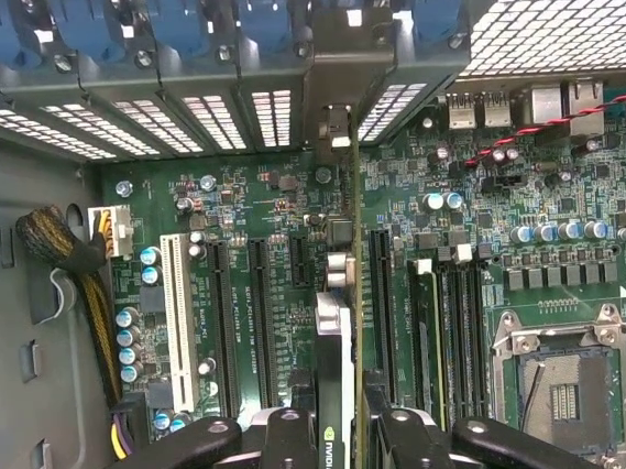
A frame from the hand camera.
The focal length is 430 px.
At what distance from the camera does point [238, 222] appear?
The estimated depth of point [238, 222] from the camera is 22.2 centimetres.
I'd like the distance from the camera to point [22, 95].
Point [22, 95] appears at a camera distance of 11.3 centimetres.
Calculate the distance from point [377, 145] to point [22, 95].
Going straight from point [377, 145] to point [22, 95] covers 15.8 centimetres.
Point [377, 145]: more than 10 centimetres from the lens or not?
Yes.
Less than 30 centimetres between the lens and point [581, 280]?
Yes.
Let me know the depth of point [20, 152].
In camera coordinates, point [20, 152] has a depth of 16.2 centimetres.
